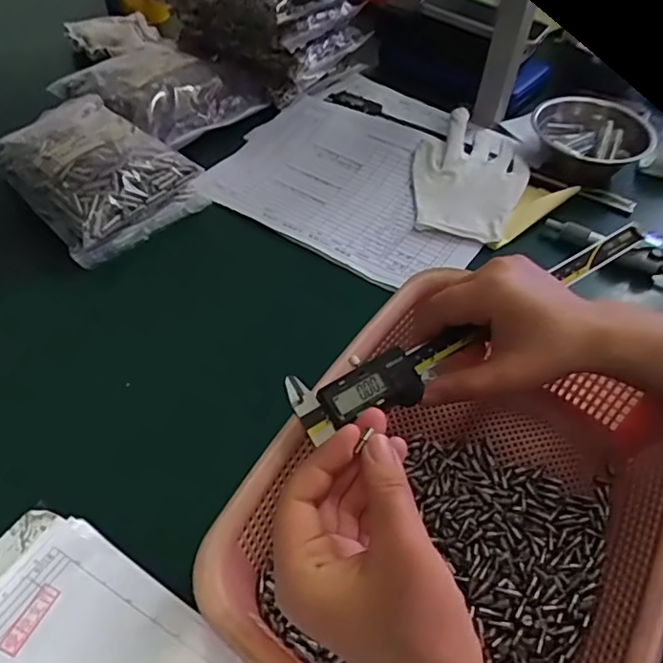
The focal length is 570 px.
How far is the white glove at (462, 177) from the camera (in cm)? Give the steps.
Endpoints: (463, 107), (464, 239)
Actual span ≈ 13.3 cm
Apparent span = √((464 - 463)² + (239 - 107)²) = 132 px
Depth = focal length · actual span / apparent span = 570 · 13.3 / 132 = 57.4 cm
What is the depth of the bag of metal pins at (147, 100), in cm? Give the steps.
Endpoints: (48, 88), (266, 104)
Actual span ≈ 25.7 cm
Apparent span = √((266 - 48)² + (104 - 88)²) = 219 px
Depth = focal length · actual span / apparent span = 570 · 25.7 / 219 = 66.9 cm
